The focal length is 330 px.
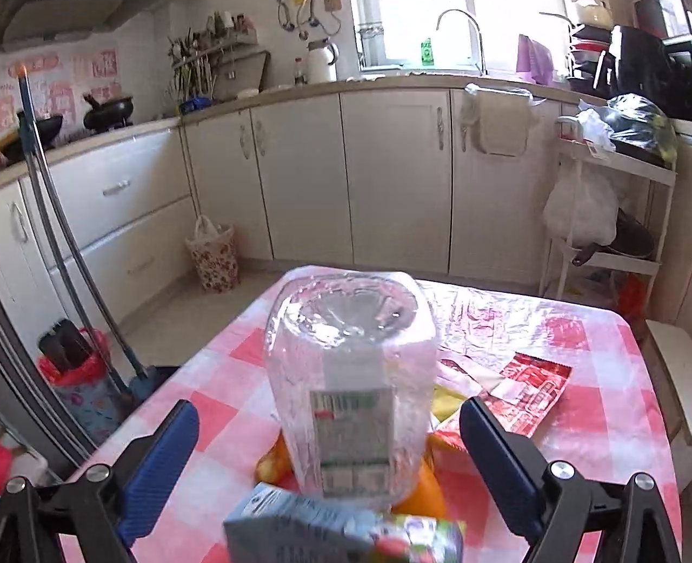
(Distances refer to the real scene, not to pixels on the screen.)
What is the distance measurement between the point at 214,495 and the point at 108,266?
3.704 ft

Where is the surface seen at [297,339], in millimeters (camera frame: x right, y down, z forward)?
(-16, 19, 106)

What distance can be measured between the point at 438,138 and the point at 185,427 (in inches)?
42.52

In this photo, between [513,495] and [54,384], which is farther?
[54,384]

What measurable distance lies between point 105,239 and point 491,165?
133.5 centimetres

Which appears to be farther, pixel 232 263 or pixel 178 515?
pixel 232 263

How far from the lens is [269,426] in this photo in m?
0.25

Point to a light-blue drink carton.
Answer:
[346,553]

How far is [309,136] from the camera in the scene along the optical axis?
110.6cm

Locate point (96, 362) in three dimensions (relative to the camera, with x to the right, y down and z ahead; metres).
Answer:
(-0.587, 0.177, 0.603)

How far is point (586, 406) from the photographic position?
231 millimetres

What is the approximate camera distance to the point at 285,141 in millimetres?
1136

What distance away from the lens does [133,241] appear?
1083 mm

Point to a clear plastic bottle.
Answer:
(354, 388)

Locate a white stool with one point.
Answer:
(686,383)

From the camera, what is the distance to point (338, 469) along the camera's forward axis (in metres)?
0.12

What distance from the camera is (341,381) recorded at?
3.88 inches

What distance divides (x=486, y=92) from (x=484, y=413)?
0.93 metres

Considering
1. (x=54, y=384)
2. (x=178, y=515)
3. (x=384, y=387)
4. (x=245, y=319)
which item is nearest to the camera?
(x=384, y=387)

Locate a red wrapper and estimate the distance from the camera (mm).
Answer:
(530, 388), 248 mm

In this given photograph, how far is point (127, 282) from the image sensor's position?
1072 mm
